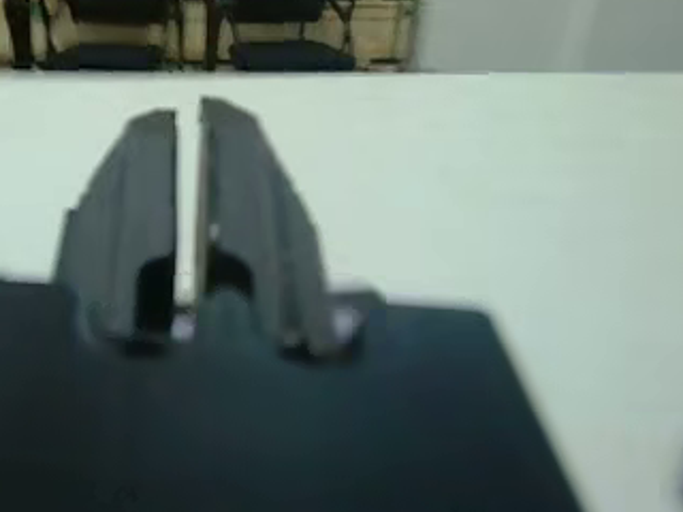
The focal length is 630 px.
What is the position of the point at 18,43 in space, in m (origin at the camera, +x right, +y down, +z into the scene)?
(-1.156, -0.769, 2.044)

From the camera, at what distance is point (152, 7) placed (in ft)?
7.549

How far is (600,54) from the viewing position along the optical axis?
2555mm

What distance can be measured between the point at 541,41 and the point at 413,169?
2.348 meters

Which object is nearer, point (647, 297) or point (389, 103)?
point (647, 297)

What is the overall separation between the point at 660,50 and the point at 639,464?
2.666 m

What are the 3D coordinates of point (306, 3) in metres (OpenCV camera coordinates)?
(-0.122, -0.998, 2.447)

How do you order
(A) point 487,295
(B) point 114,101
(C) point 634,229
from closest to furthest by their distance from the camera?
1. (A) point 487,295
2. (C) point 634,229
3. (B) point 114,101

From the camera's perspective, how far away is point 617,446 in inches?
9.07

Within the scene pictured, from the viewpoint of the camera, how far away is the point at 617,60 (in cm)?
256.0

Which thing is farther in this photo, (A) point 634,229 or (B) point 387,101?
(B) point 387,101

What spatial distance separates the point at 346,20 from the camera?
2579 mm

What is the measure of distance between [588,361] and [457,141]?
254mm

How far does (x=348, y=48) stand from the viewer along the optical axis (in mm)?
2645

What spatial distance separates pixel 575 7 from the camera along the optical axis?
2500 millimetres

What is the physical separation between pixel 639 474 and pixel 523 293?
0.100m

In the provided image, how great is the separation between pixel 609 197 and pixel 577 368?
0.186 m

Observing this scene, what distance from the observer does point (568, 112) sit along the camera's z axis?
0.585 meters

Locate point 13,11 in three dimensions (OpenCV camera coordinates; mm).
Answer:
(-1152, -873, 1995)

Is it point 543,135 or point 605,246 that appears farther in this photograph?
point 543,135

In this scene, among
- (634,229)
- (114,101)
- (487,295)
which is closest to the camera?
(487,295)

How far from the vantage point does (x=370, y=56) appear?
2723 millimetres

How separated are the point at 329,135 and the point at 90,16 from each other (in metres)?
2.176
